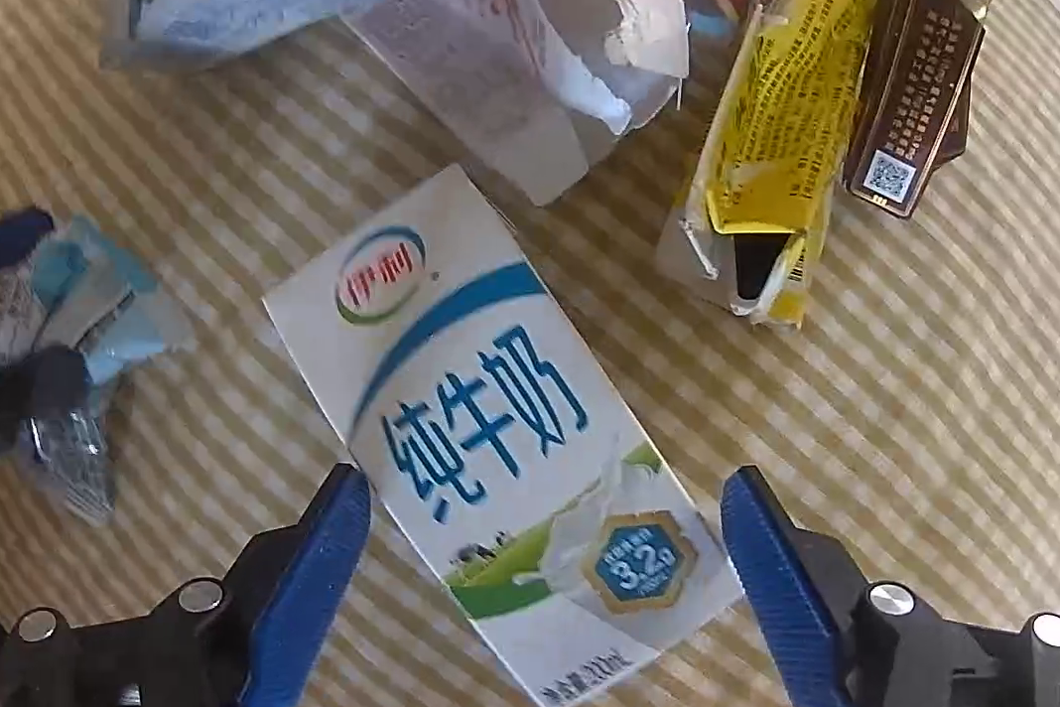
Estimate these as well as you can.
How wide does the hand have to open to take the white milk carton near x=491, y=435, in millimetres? 64 mm wide.
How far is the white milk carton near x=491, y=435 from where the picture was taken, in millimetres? Roughly 146 mm from the viewpoint.
